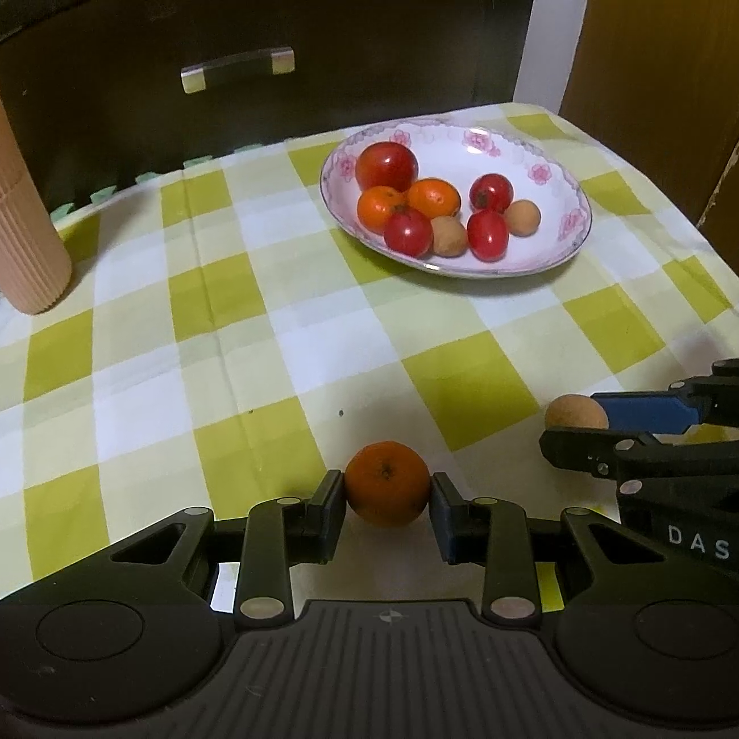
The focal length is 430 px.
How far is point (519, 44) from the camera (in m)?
0.302
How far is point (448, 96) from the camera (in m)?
0.342
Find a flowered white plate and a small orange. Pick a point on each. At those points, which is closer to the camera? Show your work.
Flowered white plate: at (459, 155), depth ≈ 30.2 cm
Small orange: at (386, 478), depth ≈ 13.6 cm
Depths: 13.6 < 30.2
Answer: small orange
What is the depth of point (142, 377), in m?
0.202
